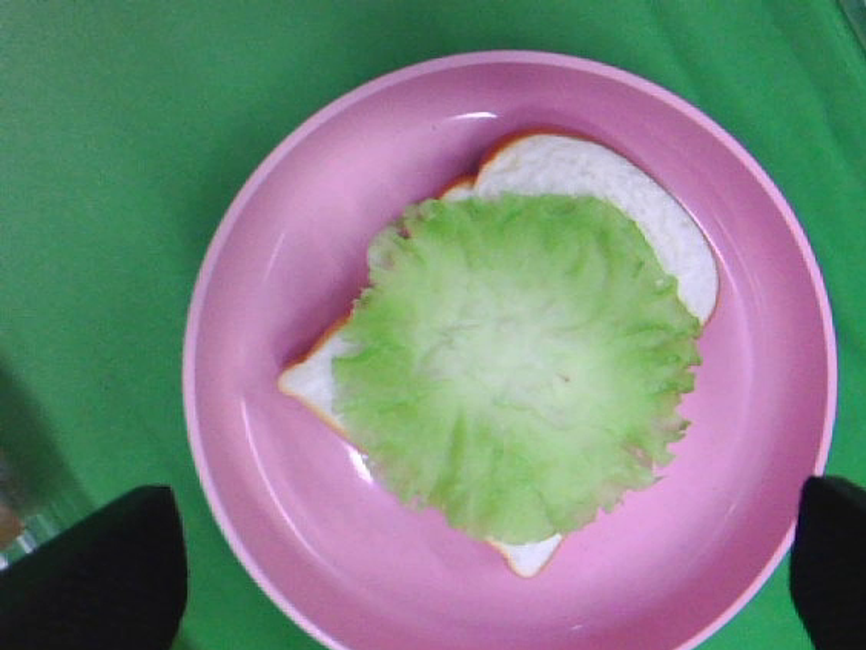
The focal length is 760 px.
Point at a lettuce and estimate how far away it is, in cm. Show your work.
Location: (515, 361)
Edge pixels: (481, 538), (547, 196)
Span in the image = sqrt((547 - 481)^2 + (538 - 196)^2) = 348 px
Actual span: about 11.3 cm
Depth = focal length * actual span / span in the image = 760 * 11.3 / 348 = 24.7 cm
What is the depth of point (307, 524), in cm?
25.8
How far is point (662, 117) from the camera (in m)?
0.245
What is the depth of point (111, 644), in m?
0.099
